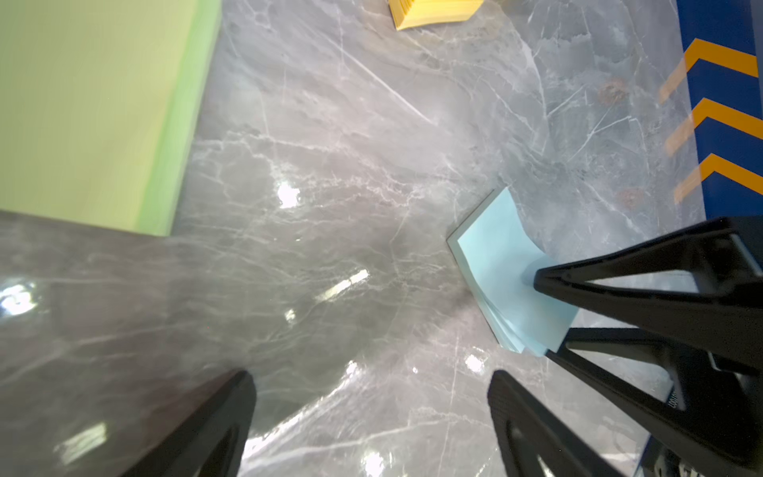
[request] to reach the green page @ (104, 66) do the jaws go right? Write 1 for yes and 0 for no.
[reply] 0
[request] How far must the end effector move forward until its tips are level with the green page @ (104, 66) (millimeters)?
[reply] 14 millimeters
